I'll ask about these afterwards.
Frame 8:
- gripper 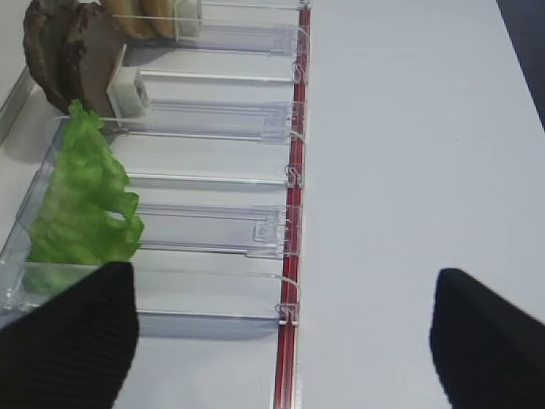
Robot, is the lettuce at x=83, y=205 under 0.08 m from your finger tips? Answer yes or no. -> No.
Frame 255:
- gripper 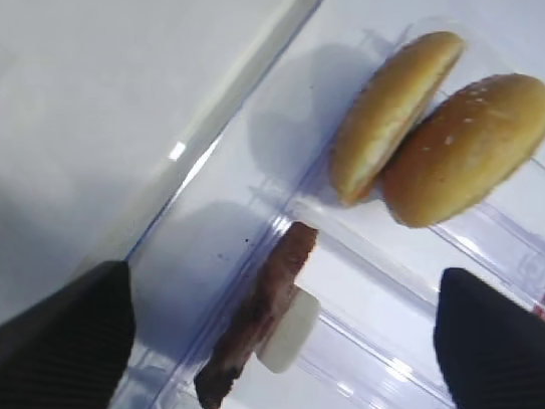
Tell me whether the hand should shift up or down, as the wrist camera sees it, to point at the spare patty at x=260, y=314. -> Down.
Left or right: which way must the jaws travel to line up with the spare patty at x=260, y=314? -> Left.
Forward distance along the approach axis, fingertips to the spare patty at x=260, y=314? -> 0.055 m.
